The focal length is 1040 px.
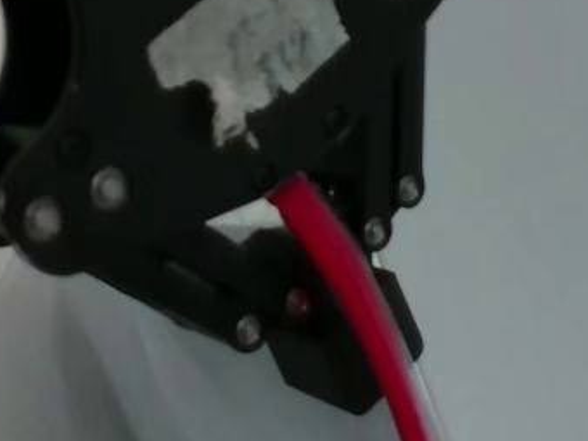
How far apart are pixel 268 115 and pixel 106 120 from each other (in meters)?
0.026

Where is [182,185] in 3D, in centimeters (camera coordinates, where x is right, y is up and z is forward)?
(-1.5, 0.5, 14.4)

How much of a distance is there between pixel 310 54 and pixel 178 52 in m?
0.022

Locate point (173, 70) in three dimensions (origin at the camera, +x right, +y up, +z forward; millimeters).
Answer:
(-16, 20, 139)

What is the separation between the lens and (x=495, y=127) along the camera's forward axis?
46.9 cm

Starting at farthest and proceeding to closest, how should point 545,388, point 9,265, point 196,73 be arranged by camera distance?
1. point 545,388
2. point 9,265
3. point 196,73

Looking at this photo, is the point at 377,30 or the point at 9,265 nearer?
the point at 377,30

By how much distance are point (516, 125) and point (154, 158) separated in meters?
0.343

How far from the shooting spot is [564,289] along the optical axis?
430 mm

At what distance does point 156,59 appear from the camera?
13.7 cm

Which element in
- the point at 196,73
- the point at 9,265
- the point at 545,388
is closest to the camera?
the point at 196,73

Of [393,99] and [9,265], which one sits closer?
[393,99]

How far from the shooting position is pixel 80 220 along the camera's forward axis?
0.445 feet

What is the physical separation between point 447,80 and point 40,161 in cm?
38.4

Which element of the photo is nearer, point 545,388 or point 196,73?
point 196,73

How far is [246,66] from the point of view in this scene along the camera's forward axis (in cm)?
14.6

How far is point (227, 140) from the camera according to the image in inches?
5.79

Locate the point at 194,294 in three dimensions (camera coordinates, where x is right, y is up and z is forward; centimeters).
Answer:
(-1.5, -1.1, 16.1)

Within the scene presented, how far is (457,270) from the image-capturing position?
47.1 centimetres

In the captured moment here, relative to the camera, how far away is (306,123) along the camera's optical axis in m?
0.155

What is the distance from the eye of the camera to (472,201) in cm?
47.1

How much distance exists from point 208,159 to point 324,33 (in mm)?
26
